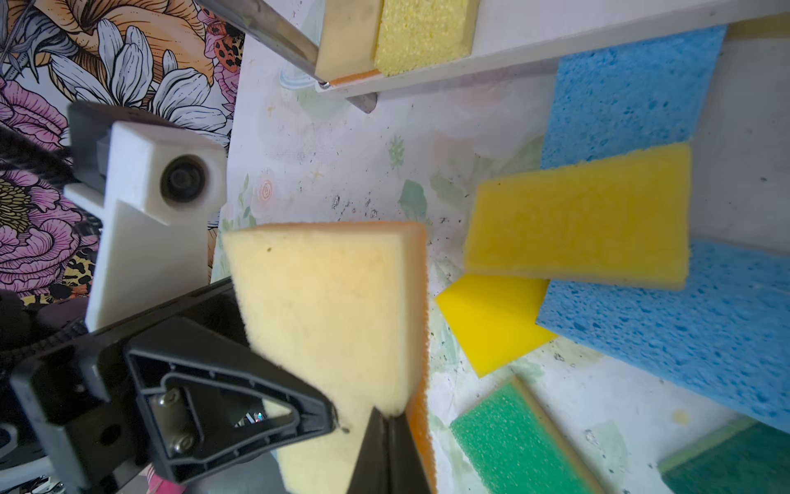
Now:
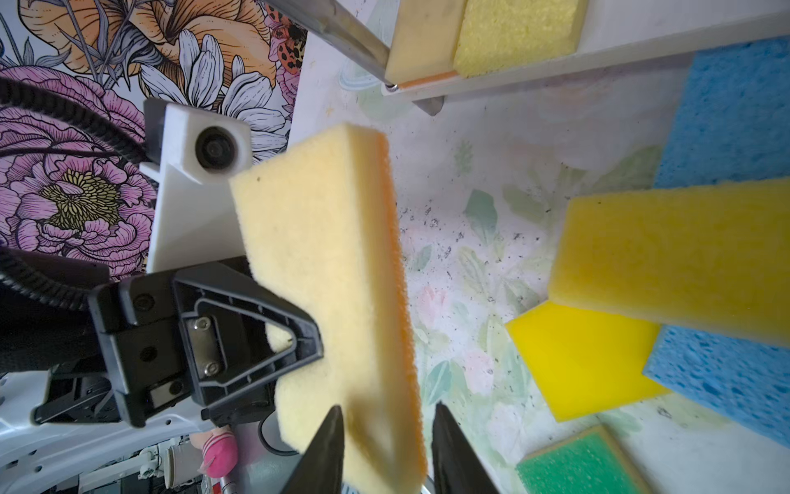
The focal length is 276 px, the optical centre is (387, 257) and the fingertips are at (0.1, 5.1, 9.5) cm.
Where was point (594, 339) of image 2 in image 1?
[502, 300]
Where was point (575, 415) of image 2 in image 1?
[491, 369]
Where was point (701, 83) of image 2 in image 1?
[565, 84]
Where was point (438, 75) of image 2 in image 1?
[363, 74]
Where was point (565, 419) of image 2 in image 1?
[484, 374]
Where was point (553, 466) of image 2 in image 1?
[478, 418]
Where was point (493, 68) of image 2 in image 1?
[408, 67]
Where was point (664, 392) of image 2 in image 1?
[553, 337]
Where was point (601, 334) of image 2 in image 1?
[507, 296]
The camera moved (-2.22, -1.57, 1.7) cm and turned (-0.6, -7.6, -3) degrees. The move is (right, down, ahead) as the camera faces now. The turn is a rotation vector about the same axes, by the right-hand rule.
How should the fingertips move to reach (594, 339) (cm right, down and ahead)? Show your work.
Match in image 1: (502, 300)
Lens distortion: small
With the camera's turn undone = (502, 300) rotated by (0.6, 7.6, 3) degrees = (545, 307)
Parallax in x = 545 - 594 = -49 px
Pixels from centre = 545 - 387 = 158 px
Depth = (focal length * move right - pixels from centre * move ahead) / parallax = (276 * (-2.22) - 158 * 1.7) / (-49) = (-612.72 - 268.6) / (-49) = -881.32 / (-49) = 18.0 cm
Right of the camera ≈ 13.5 cm
Down from the camera ≈ 4.9 cm
Offset = (right, down, depth) - fingertips = (13.5, 4.9, 18.0) - (0.1, 5.1, 9.5) = (13.4, -0.2, 8.5) cm
Would the fingertips close on that exact spot? no
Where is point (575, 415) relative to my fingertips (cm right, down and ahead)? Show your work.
Match in image 1: (491, 369)
Lens distortion: small
With the camera's turn undone = (491, 369) rotated by (0.6, 7.6, 3) degrees = (528, 379)
Parallax in x = 528 - 575 = -47 px
Pixels from centre = 528 - 387 = 141 px
Depth = (focal length * move right - pixels from centre * move ahead) / parallax = (276 * (-2.22) - 141 * 1.7) / (-47) = (-612.72 - 239.7) / (-47) = -852.42 / (-47) = 18.1 cm
Right of the camera ≈ 12.3 cm
Down from the camera ≈ 9.6 cm
Offset = (right, down, depth) - fingertips = (12.3, 9.6, 18.1) - (0.1, 5.1, 9.5) = (12.2, 4.5, 8.6) cm
Would the fingertips close on that exact spot? no
